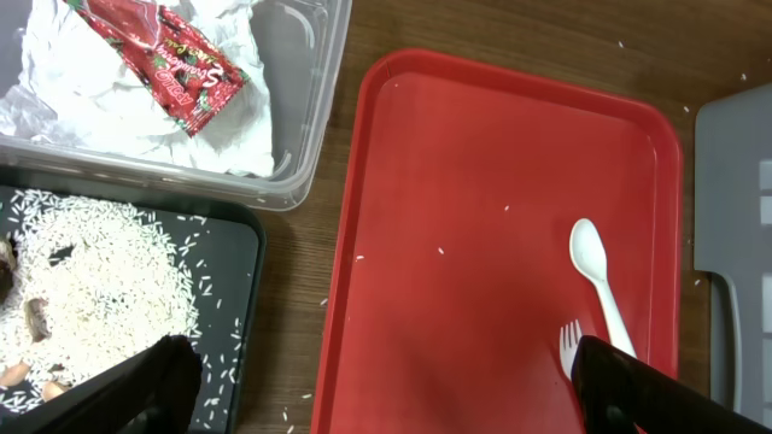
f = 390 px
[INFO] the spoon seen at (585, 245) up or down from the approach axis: down
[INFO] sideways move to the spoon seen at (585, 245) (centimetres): right by 16.8
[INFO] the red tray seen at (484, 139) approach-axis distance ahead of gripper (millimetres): 259
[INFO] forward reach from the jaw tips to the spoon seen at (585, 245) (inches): 8.5
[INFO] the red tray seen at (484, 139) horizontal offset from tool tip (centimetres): right by 8.3
